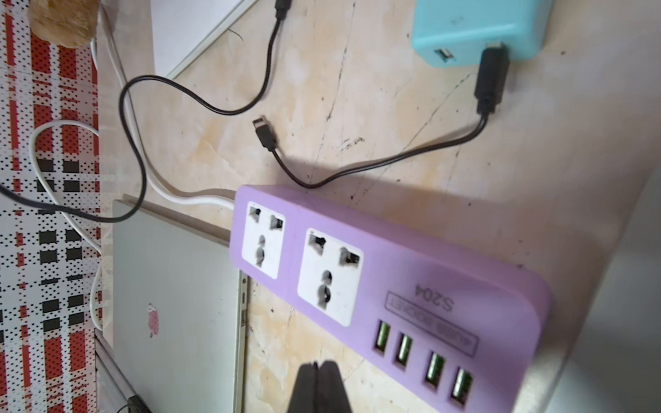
Checking: how far is the spot at pixel (265, 122) from my camera right now? 21.3 cm
Checking: how far is the spot at pixel (12, 232) from my camera right now? 45.4 cm
Checking: how far is the spot at pixel (62, 332) from my camera right now? 51.1 cm
Checking: how far is the spot at pixel (471, 233) from my camera right now? 13.0 cm
Checking: how far is the spot at pixel (152, 161) from my camera right now? 34.3 cm
Checking: how far is the spot at pixel (323, 294) from my camera right now? 14.5 cm
